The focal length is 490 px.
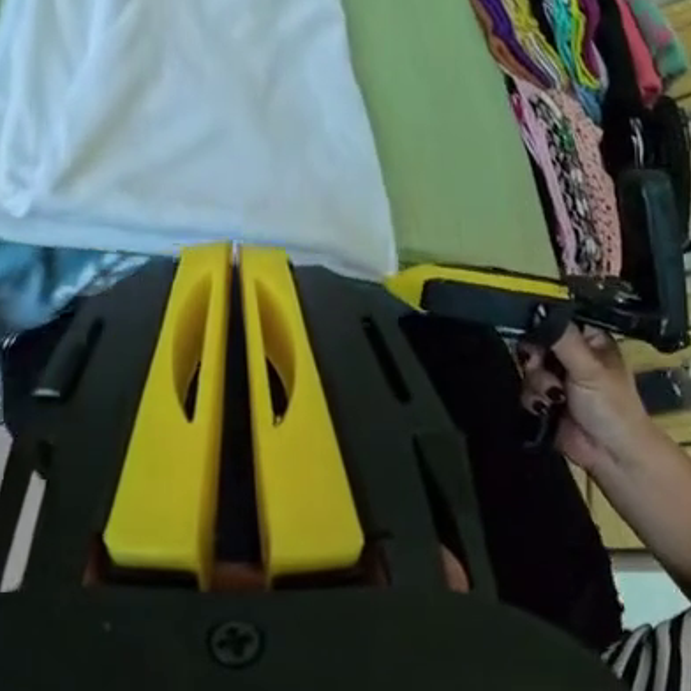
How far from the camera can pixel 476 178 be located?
0.807 m

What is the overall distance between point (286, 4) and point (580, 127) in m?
0.963

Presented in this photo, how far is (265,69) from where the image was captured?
0.370m

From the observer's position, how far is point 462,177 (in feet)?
2.476

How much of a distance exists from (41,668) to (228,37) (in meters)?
0.412

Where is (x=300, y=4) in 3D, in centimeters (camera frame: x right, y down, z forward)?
(-3.3, -35.1, 43.8)

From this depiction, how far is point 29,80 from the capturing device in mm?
209

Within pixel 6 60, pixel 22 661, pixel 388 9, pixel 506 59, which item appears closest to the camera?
pixel 22 661

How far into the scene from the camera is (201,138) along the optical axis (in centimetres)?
30.0

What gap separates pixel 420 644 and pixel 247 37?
428 mm

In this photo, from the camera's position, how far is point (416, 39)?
71.4 centimetres

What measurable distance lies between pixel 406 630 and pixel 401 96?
676 mm

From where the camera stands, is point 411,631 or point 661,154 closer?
point 411,631

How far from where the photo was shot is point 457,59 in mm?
870

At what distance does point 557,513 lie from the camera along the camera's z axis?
52.1 cm

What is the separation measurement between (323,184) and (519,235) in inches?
26.01

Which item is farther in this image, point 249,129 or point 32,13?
point 249,129

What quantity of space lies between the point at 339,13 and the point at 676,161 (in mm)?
1530

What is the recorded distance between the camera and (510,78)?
114.0cm

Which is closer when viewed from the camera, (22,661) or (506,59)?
(22,661)

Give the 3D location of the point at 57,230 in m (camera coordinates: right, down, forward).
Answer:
(-0.155, -0.060, 0.232)

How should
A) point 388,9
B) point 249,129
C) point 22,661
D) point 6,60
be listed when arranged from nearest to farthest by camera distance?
point 22,661, point 6,60, point 249,129, point 388,9

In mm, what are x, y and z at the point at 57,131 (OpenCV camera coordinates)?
(-153, -114, 219)
